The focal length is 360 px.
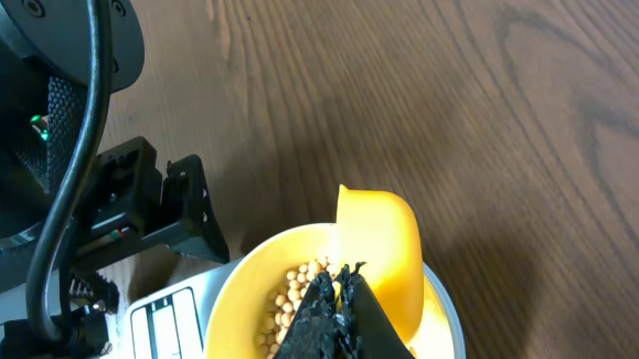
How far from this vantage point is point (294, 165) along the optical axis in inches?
11.82

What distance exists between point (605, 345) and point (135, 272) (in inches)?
13.17

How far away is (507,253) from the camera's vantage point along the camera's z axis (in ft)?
0.80

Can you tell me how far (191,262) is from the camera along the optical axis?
0.29 meters

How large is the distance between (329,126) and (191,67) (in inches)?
6.45

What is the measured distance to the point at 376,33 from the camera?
0.34 m

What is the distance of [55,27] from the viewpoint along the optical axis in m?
0.11

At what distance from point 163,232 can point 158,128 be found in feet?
0.61

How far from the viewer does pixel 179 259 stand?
11.38 inches

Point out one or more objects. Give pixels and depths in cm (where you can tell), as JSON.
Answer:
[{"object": "yellow scoop", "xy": [384, 247]}, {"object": "beans", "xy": [295, 298]}, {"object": "bowl", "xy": [238, 306], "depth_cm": 19.8}]

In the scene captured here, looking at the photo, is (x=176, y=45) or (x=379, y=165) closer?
(x=379, y=165)

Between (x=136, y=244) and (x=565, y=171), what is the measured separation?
28.6 centimetres

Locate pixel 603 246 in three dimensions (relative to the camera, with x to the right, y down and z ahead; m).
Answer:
(0.190, 0.045, 0.233)

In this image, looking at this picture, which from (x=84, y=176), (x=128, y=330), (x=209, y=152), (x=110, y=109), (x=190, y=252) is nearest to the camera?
(x=84, y=176)

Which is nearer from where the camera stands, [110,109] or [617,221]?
[617,221]

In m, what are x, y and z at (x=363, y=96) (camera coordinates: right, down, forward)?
(0.039, -0.072, 0.312)

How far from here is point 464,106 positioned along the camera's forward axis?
0.952 feet

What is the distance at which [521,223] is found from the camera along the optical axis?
0.25m
